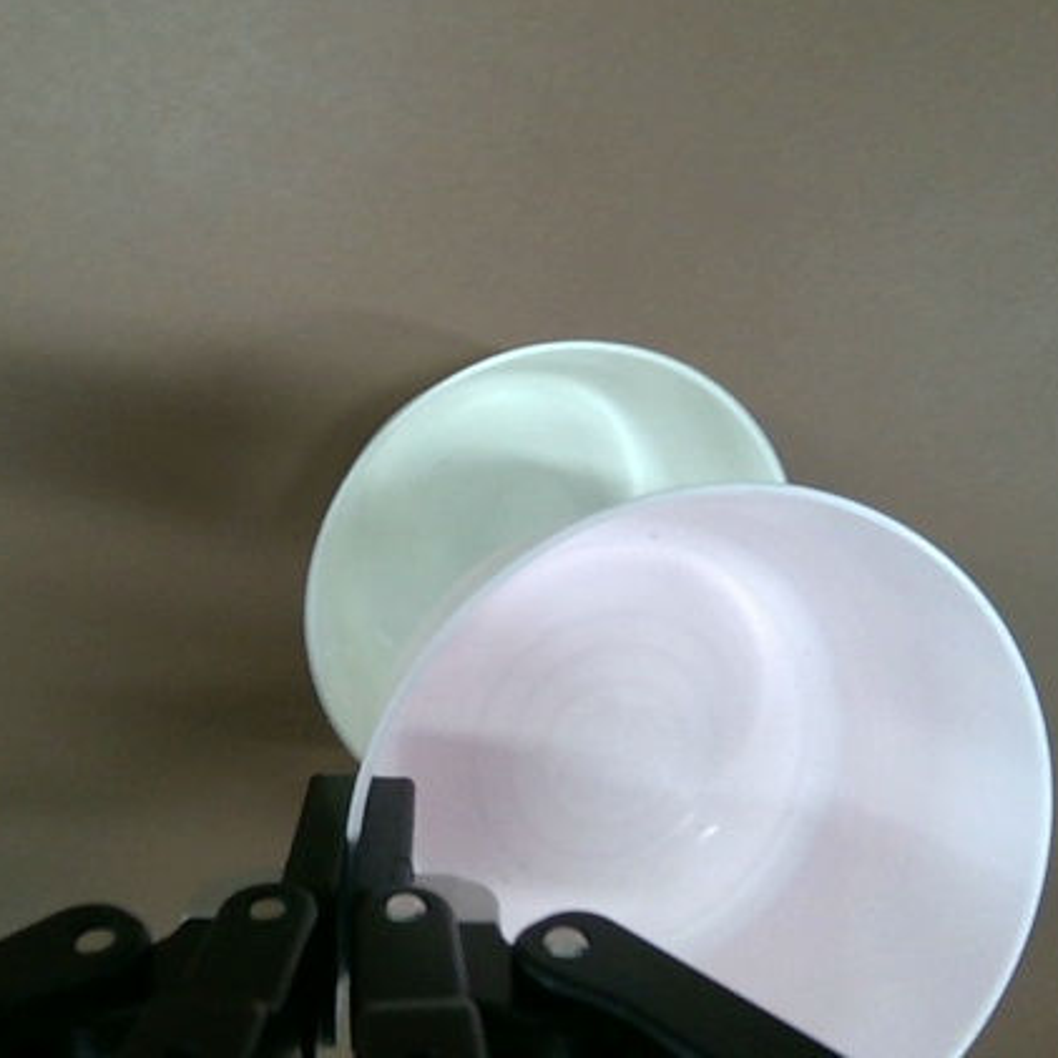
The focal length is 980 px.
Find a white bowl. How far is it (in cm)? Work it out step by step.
Pixel: (544, 436)
Endpoints: (306, 628), (700, 373)
Span in the image = sqrt((700 - 306)^2 + (628 - 373)^2) = 469 px
Real span: about 12.3 cm
Depth = focal length * real span / span in the image = 980 * 12.3 / 469 = 25.7 cm
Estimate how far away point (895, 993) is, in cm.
17.1
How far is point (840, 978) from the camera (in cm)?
17.8
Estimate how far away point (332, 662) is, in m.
0.25
